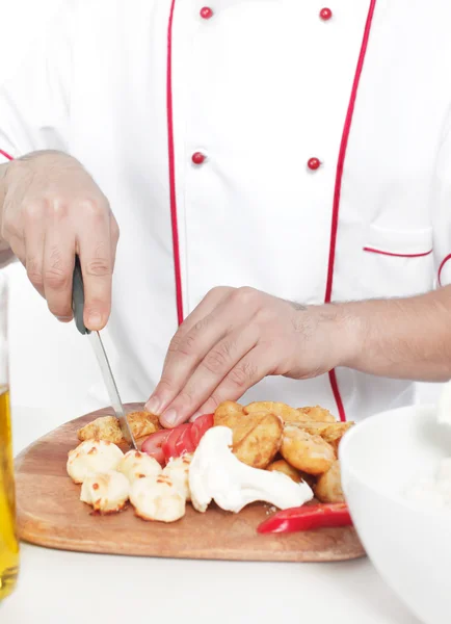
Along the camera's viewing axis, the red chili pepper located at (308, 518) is 1001 mm out.
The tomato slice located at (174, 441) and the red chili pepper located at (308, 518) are 178 mm apart.
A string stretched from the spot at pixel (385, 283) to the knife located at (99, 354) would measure 418 mm.
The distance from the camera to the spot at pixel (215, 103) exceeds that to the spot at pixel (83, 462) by 324 mm.
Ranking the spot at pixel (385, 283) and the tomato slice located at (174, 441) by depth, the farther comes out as the spot at pixel (385, 283).
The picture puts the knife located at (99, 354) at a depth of 1165 mm.
